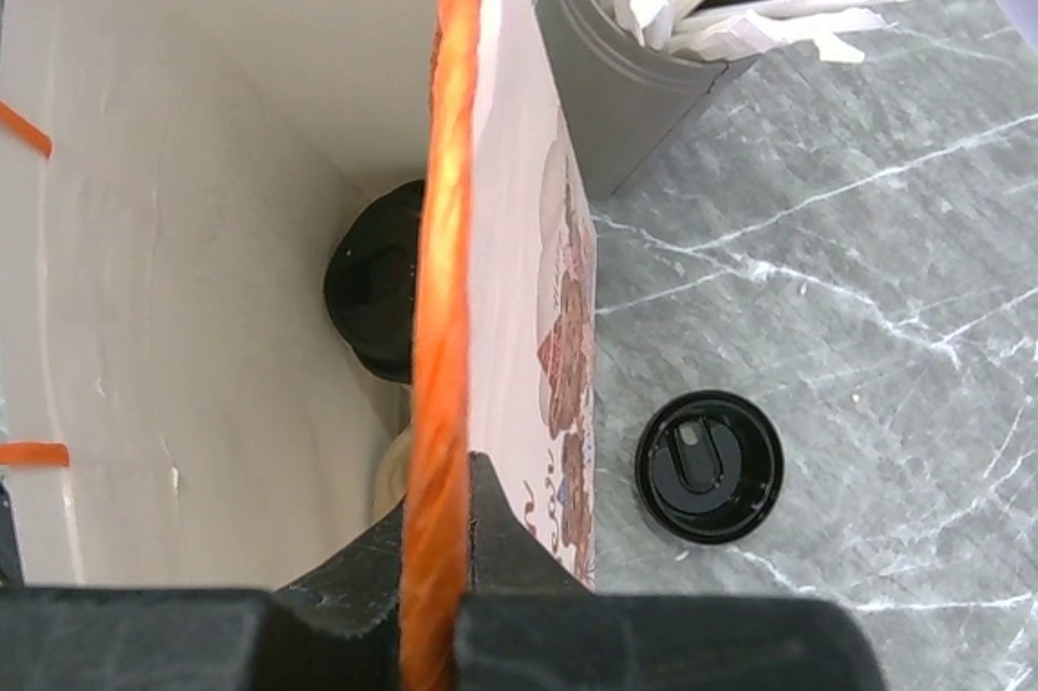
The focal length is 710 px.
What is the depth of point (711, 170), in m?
0.456
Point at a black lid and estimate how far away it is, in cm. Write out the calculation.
Location: (709, 458)
Edge pixels: (708, 391), (708, 543)
Size in the image = 543 − 391 = 152 px
Actual size ≈ 8.9 cm
Distance = focal length × actual size ÷ size in the image = 710 × 8.9 ÷ 152 = 41.6 cm
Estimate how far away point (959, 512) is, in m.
0.456
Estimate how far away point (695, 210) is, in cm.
45.1
